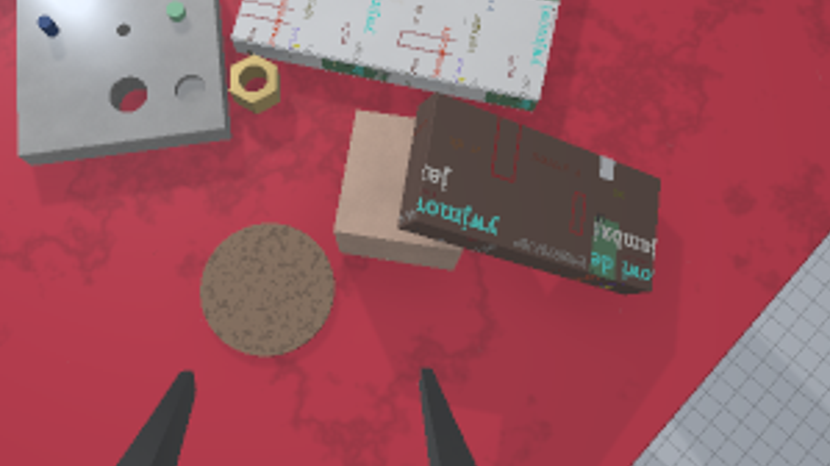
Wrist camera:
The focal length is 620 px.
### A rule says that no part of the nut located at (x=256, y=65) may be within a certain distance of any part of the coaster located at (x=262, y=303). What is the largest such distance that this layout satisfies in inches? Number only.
3

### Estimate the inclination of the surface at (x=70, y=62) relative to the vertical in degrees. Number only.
90

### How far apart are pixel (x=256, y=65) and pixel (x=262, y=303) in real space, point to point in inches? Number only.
7

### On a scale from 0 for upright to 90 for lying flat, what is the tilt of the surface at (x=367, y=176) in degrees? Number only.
90

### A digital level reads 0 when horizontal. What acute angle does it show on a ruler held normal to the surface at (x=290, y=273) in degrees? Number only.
90

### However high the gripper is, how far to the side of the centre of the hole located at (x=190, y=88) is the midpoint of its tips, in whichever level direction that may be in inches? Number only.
9

